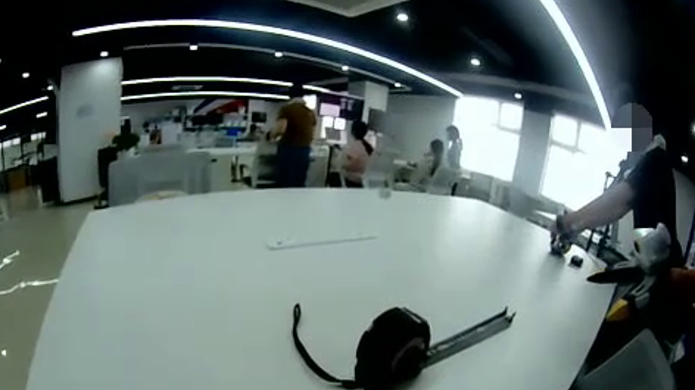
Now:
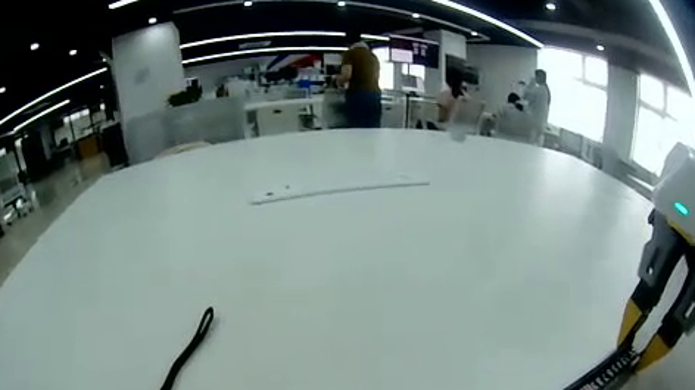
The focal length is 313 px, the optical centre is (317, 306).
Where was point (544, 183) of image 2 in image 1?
[456, 231]
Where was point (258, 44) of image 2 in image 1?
[190, 87]
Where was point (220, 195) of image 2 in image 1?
[239, 241]
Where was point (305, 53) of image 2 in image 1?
[231, 98]
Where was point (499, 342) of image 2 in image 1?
[435, 315]
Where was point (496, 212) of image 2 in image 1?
[422, 255]
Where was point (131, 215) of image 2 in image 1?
[170, 250]
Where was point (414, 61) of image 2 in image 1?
[340, 115]
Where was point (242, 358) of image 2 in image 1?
[325, 326]
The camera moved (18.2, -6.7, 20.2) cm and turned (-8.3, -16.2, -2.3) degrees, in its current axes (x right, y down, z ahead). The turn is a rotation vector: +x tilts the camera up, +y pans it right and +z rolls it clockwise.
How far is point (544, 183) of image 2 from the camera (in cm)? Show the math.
In image 1: (456, 231)
Lens distortion: too large to triangulate
Estimated depth ≈ 57.3 cm
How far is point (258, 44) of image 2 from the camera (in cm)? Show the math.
In image 1: (190, 87)
Lens distortion: too large to triangulate
Estimated depth ≈ 426.8 cm
